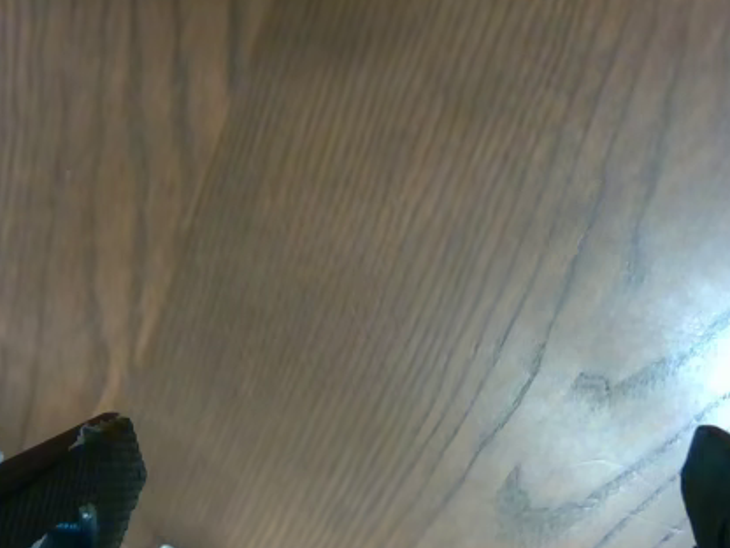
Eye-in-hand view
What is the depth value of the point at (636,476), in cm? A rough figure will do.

24

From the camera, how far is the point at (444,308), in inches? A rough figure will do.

10

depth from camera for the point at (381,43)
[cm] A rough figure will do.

21

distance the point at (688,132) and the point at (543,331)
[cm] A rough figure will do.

9

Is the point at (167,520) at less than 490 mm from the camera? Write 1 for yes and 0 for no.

1

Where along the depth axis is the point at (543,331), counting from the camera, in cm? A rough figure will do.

23

